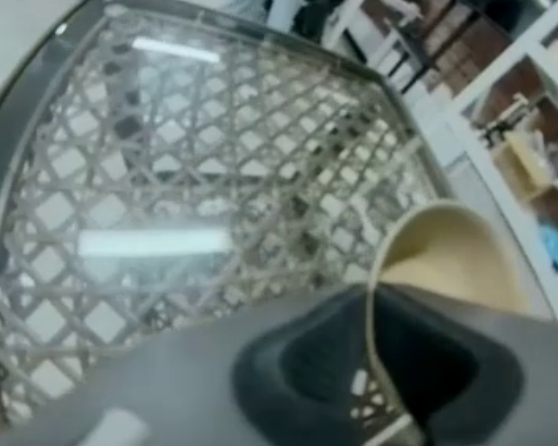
[request] Tell me the distance from the camera to the spot at pixel 493,132.
[reply] 59.7 cm
[request] Measured from the camera, is the spot at pixel 302,170 farther than the spot at pixel 168,157?
[reply] Yes
[request] Which sits closer to the camera, the spot at pixel 218,287 or the spot at pixel 454,95, in this frame?
[reply] The spot at pixel 218,287
[request] Which one is closer up, the spot at pixel 462,73 or the spot at pixel 495,184?
[reply] The spot at pixel 495,184
[request] How distant is the spot at pixel 462,73 from the spot at pixel 493,132?
[reply] 81.2 cm
